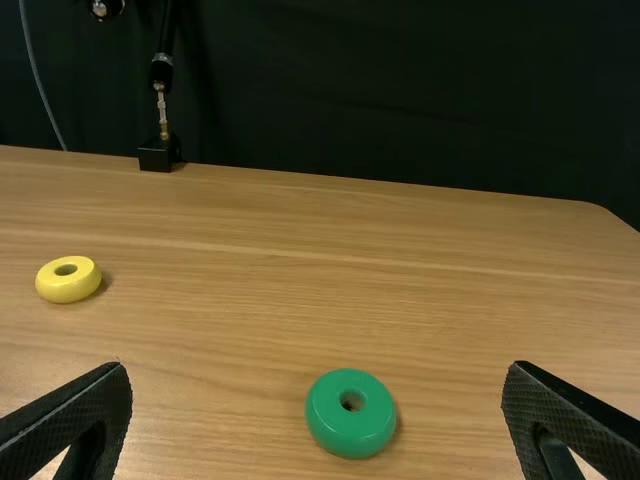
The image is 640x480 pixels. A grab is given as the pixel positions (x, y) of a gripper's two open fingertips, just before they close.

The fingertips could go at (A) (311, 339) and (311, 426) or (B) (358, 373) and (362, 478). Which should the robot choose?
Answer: B

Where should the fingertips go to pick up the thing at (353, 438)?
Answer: [[290, 400], [410, 436]]

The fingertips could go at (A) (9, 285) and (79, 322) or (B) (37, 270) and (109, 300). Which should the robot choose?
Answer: B

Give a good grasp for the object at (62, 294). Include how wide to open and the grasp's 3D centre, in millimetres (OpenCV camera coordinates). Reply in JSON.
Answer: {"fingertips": [[23, 298], [114, 274]], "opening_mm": 70, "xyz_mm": [-211, 38, 335]}

